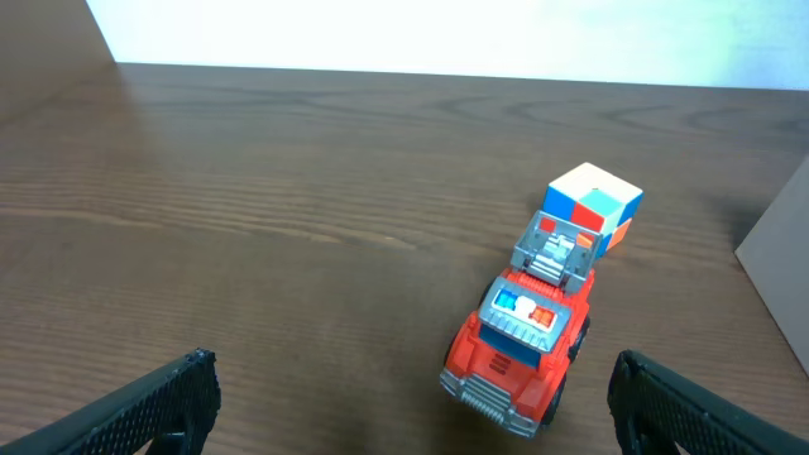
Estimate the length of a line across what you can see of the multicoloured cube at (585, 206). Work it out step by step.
True size ~ 6.8 cm
Opposite edges: (548, 187), (627, 227)
Size in pixels = sqrt((627 - 548)**2 + (227 - 187)**2) = 89 px
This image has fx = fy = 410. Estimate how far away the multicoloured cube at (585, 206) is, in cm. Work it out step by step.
Distance = focal length * true size / size in pixels = 410 * 6.8 / 89 = 31.3 cm
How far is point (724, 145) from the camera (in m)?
0.437
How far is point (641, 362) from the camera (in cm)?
8.8
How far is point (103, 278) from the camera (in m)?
0.309
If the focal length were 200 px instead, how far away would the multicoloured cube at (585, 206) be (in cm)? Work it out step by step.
Distance = focal length * true size / size in pixels = 200 * 6.8 / 89 = 15.3 cm
